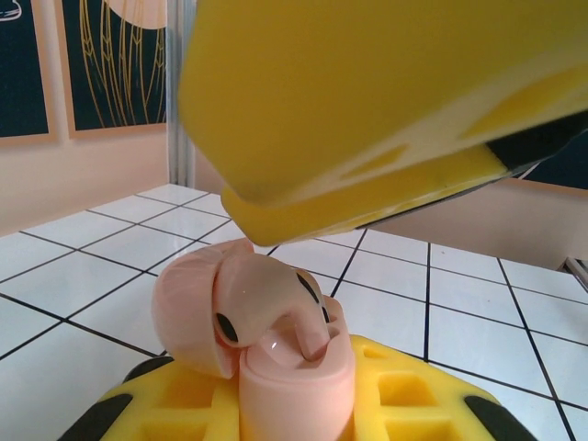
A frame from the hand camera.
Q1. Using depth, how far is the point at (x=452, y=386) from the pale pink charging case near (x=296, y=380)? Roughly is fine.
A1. 32 mm

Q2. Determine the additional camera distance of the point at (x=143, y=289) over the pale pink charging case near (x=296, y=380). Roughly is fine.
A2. 314 mm

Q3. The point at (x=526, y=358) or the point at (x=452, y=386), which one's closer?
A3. the point at (x=452, y=386)

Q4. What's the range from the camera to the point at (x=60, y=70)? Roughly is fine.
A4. 500 mm

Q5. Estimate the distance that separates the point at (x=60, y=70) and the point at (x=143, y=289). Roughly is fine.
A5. 353 mm

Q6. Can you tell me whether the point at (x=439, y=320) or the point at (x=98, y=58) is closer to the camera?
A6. the point at (x=439, y=320)

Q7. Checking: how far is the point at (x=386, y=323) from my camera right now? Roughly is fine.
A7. 359 mm

